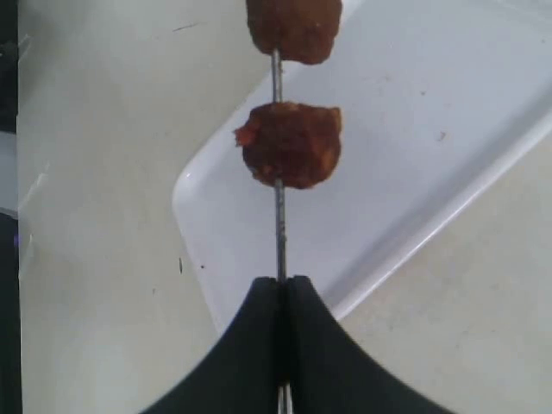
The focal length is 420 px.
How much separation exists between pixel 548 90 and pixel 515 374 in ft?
0.43

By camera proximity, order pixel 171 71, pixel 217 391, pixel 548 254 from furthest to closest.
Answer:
pixel 171 71
pixel 548 254
pixel 217 391

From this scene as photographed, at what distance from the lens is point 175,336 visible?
0.978 feet

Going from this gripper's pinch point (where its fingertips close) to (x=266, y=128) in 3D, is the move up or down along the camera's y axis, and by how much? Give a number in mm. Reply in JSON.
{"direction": "up", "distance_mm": 48}

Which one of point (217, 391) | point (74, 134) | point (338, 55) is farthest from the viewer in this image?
point (74, 134)

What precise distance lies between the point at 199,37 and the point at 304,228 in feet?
0.96

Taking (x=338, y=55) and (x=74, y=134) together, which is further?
(x=74, y=134)

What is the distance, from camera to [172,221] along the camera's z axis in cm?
35.7

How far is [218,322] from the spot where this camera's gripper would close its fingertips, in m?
0.17

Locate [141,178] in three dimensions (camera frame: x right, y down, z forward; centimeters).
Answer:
(-13.1, -1.1, 41.9)

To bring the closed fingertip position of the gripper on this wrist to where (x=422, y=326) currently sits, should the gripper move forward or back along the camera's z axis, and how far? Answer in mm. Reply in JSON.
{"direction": "forward", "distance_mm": 78}

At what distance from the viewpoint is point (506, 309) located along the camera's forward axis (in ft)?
0.59

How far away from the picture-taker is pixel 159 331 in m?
0.31

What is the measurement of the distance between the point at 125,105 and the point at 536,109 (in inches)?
17.21

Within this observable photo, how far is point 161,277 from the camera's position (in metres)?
0.34

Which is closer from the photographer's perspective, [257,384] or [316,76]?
[257,384]

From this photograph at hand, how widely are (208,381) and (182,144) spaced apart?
343 mm

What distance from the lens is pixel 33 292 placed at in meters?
0.47

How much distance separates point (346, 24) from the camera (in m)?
0.32

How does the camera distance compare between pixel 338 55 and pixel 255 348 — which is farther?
pixel 338 55

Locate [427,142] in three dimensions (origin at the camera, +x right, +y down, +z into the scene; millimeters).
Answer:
(83, -26, 233)

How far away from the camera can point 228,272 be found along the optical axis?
288 millimetres

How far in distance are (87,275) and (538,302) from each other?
370 mm

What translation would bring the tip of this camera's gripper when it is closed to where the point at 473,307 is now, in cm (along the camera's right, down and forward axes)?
(8.6, 1.8, 6.8)

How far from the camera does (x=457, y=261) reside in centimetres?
20.0

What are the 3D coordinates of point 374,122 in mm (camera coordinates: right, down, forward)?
(61, -41, 261)

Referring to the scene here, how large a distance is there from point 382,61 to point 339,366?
0.792 feet
